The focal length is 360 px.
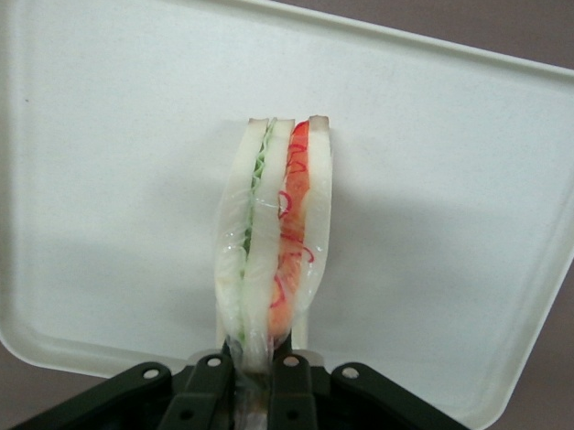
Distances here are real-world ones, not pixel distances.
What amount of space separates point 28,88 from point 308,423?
247 millimetres

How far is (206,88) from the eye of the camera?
21.6 centimetres

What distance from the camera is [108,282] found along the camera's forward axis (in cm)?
25.1

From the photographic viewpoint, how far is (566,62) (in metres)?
0.21

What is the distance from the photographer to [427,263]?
9.53 inches

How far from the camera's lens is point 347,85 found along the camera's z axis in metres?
0.21

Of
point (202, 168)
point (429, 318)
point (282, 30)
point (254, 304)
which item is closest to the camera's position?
point (254, 304)

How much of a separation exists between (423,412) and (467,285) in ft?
0.59

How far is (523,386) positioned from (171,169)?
0.998 ft

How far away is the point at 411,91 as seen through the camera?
0.21 meters

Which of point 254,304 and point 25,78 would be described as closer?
point 254,304

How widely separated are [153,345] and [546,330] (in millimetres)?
289

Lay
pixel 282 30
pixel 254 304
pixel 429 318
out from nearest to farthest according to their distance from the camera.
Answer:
pixel 254 304, pixel 282 30, pixel 429 318

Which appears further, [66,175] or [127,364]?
[127,364]

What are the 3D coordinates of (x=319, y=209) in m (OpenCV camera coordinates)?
(0.014, -0.002, 0.148)

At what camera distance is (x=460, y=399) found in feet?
0.89

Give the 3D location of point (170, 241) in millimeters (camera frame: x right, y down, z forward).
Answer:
(-79, 18, 242)

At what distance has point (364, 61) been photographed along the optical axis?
211 millimetres

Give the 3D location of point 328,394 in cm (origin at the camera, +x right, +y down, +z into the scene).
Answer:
(1.2, 5.4, 10.6)

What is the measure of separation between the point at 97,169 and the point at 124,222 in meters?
0.04

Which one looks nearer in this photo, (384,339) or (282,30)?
(282,30)

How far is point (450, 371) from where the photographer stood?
26.4cm

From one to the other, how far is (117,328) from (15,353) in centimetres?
7.6
